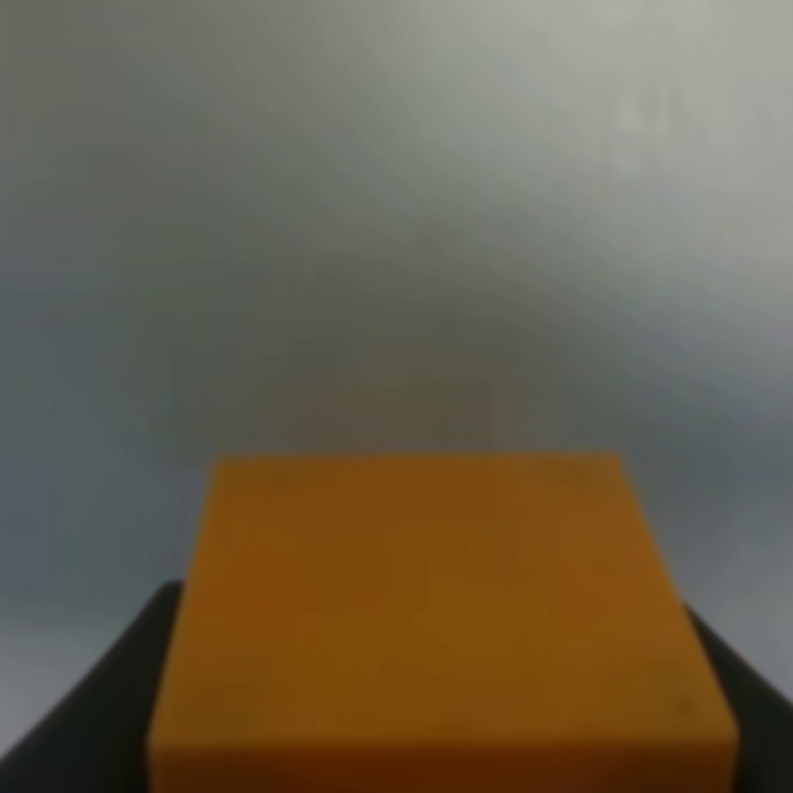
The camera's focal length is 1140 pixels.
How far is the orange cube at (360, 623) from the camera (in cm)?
9.4
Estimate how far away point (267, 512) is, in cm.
10.6
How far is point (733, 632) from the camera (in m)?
0.154
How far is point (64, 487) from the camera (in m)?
0.140
